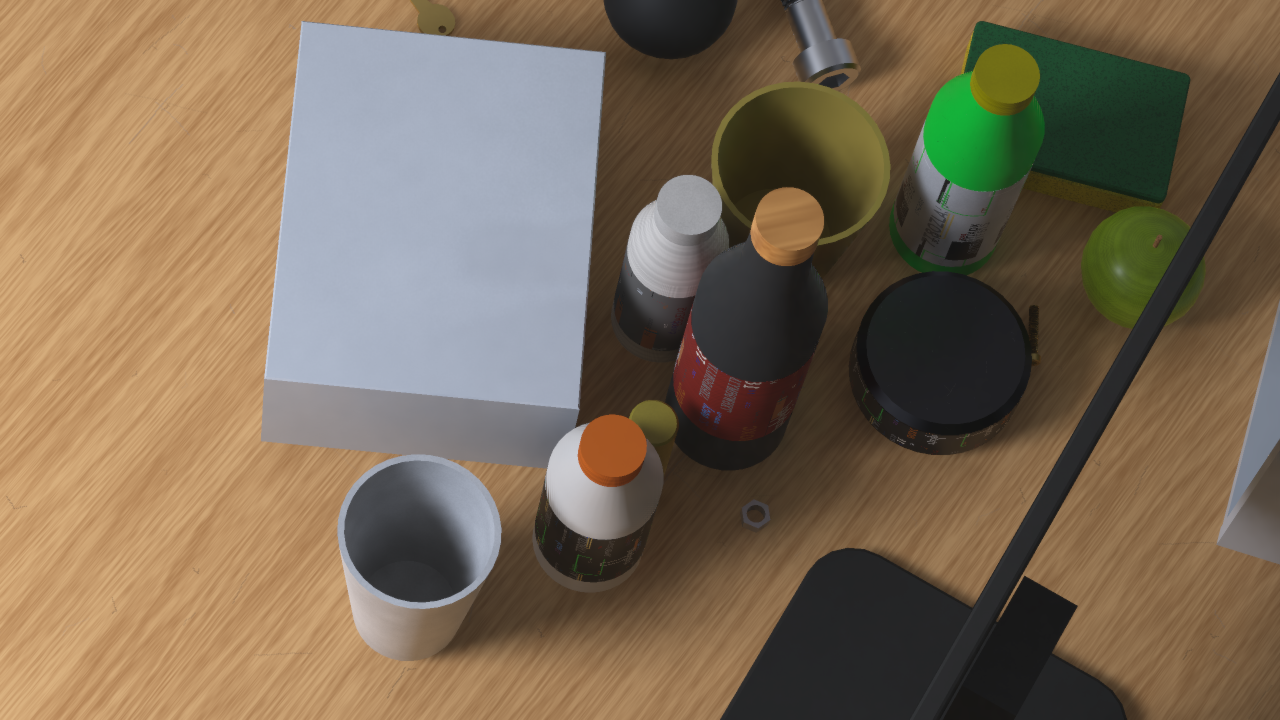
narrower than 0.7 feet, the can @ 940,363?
yes
